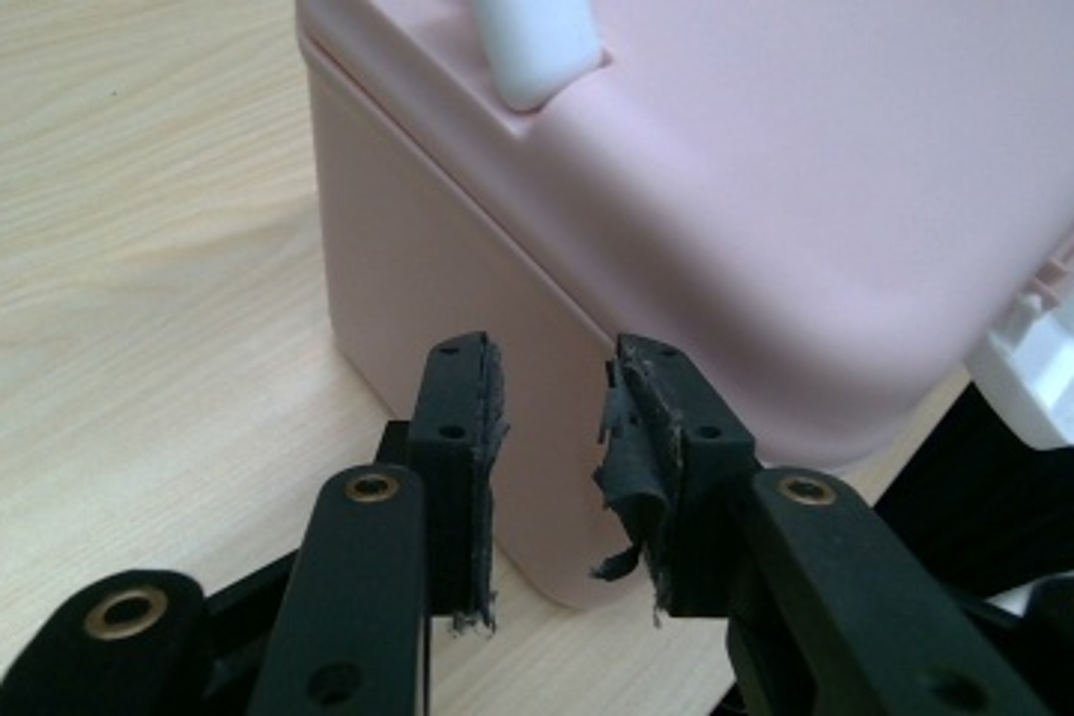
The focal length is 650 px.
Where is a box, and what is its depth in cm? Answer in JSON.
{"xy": [789, 195], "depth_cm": 10.2}
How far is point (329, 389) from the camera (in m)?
0.237
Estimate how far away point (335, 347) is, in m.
0.247
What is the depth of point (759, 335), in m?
0.098
